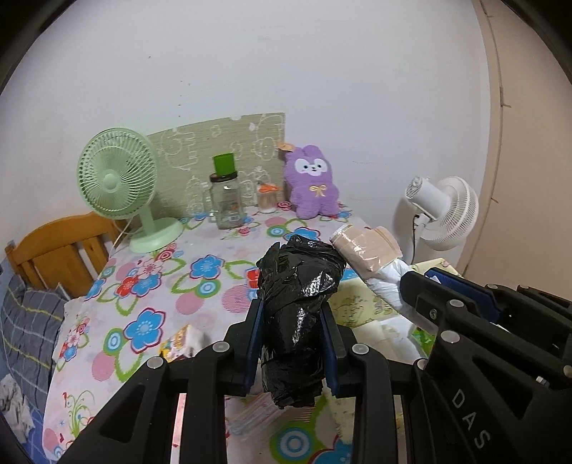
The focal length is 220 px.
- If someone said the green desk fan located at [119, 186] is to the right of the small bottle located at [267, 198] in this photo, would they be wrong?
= yes
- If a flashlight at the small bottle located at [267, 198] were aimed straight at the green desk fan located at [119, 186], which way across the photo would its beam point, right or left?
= left
